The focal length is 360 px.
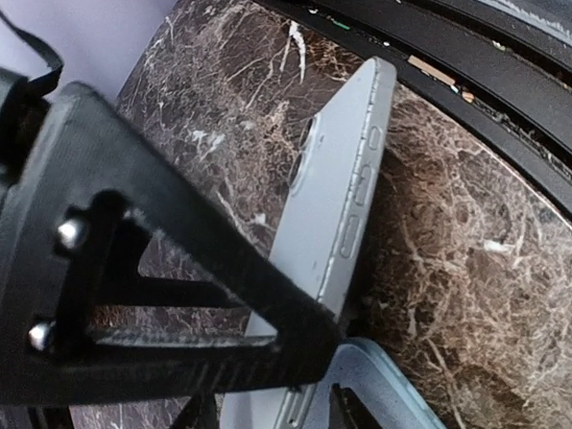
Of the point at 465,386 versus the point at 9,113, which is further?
the point at 465,386

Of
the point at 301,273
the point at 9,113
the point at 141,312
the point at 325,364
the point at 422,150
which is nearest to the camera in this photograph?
the point at 9,113

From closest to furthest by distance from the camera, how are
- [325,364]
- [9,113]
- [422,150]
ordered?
1. [9,113]
2. [325,364]
3. [422,150]

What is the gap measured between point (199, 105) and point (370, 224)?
183mm

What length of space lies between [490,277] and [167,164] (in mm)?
112

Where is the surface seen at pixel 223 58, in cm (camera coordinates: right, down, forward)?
(-4.8, -12.4, 26.5)

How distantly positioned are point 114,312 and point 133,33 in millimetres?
403

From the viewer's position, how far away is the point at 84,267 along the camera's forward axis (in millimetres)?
58

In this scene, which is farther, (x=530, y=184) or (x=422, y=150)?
(x=422, y=150)

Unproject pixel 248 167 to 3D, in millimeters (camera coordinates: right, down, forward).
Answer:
(-22, -28, 212)

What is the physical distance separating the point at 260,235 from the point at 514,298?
129 mm

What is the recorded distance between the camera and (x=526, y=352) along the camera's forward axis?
97 mm

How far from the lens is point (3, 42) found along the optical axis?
35.2 centimetres

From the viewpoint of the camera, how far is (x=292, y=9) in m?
0.224

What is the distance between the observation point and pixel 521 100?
4.52 inches

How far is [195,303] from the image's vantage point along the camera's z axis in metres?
0.149

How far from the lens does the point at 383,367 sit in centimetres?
12.1

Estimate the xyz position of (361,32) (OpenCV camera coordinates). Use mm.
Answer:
(44, -104, 185)

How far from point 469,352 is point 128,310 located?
0.258 m

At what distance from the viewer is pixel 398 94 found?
0.508 feet

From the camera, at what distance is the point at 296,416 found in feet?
0.265

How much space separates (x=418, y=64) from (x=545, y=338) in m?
0.133

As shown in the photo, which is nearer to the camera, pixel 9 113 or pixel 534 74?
pixel 9 113
